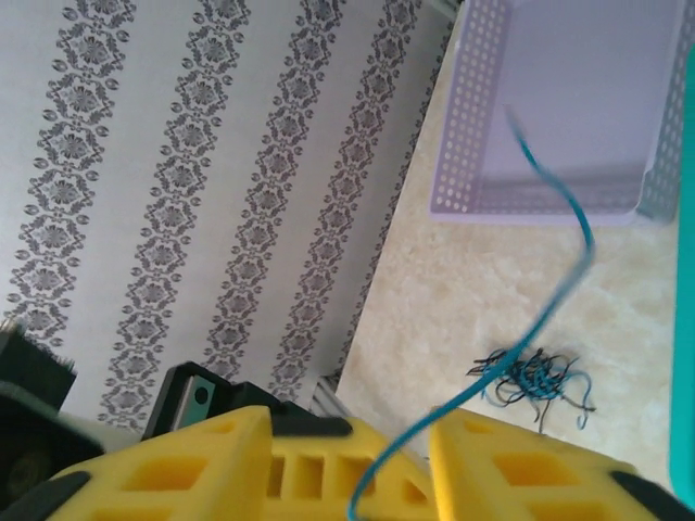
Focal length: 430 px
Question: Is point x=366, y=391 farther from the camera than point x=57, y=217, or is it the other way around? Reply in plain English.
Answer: Of point x=366, y=391 and point x=57, y=217, the one with the larger depth is point x=366, y=391.

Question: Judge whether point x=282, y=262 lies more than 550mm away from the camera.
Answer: Yes.

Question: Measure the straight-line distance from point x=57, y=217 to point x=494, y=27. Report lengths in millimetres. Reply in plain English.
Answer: distance from point x=57, y=217 to point x=494, y=27 is roughly 632mm

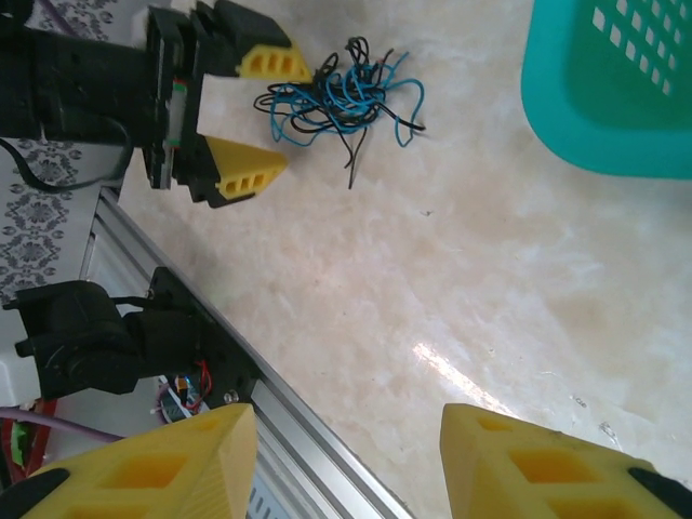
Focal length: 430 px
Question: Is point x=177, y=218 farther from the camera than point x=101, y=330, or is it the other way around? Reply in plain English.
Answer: Of point x=177, y=218 and point x=101, y=330, the one with the larger depth is point x=177, y=218.

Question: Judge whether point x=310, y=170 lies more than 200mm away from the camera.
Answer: Yes.

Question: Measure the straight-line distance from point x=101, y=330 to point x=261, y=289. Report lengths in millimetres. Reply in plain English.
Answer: distance from point x=101, y=330 to point x=261, y=289 is roughly 128mm

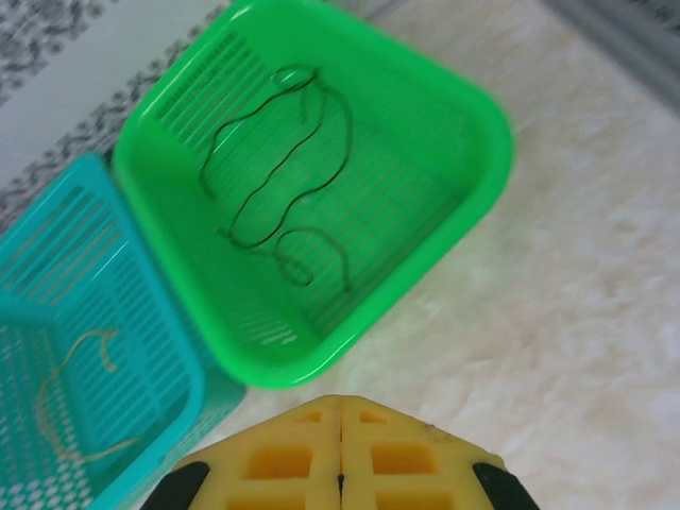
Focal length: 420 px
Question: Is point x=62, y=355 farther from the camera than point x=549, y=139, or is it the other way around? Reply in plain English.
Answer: Of point x=62, y=355 and point x=549, y=139, the one with the larger depth is point x=62, y=355.

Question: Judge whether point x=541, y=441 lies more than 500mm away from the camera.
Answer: No.

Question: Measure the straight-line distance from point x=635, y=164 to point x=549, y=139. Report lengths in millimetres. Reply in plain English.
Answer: distance from point x=635, y=164 to point x=549, y=139 is roughly 67mm

